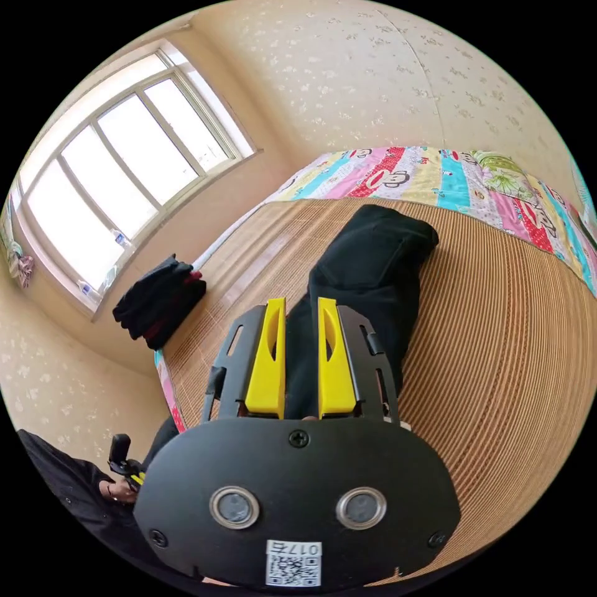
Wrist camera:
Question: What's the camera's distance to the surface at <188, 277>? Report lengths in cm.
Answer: roughly 52.7 centimeters

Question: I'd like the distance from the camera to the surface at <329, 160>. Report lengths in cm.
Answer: roughly 95.0 centimeters

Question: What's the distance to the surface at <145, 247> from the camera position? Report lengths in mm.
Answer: roughly 904 millimeters

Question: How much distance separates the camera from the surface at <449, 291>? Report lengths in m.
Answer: roughly 0.243 meters

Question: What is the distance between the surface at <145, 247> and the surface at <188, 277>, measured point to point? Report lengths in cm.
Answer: roughly 83.8 centimeters

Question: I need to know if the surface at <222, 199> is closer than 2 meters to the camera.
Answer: yes

